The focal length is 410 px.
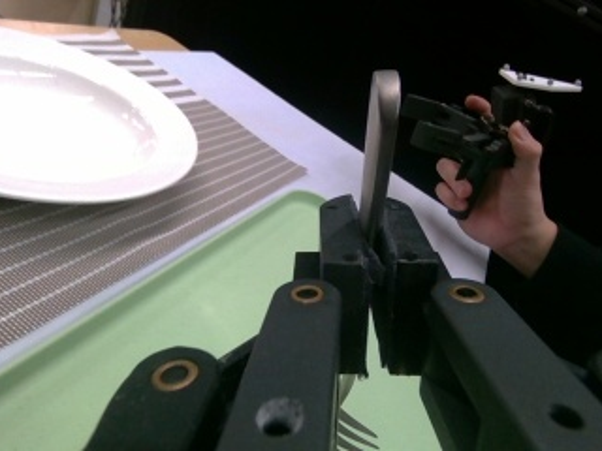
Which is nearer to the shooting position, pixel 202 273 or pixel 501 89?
pixel 202 273

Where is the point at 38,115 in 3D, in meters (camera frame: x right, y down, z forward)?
(-0.197, -0.083, 0.312)

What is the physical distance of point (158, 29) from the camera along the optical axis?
4.475 feet

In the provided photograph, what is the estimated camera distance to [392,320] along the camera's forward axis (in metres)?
0.082

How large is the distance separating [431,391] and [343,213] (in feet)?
0.156

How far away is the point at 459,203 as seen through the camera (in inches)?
17.01

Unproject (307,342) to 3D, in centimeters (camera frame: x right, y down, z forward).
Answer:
(0.1, 1.8, 6.2)

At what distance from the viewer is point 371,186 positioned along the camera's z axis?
0.087 meters

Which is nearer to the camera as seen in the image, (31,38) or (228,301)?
(228,301)

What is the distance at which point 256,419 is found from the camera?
49 millimetres

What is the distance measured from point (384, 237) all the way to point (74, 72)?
1.149ft

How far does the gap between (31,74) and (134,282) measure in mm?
207

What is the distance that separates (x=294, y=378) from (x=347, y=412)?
0.202 metres

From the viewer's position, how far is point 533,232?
416mm

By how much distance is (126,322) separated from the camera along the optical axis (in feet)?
0.712

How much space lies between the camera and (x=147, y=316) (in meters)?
0.225

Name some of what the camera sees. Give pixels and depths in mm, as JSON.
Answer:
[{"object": "fork handle", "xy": [382, 141], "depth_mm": 81}]

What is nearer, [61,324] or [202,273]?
[61,324]
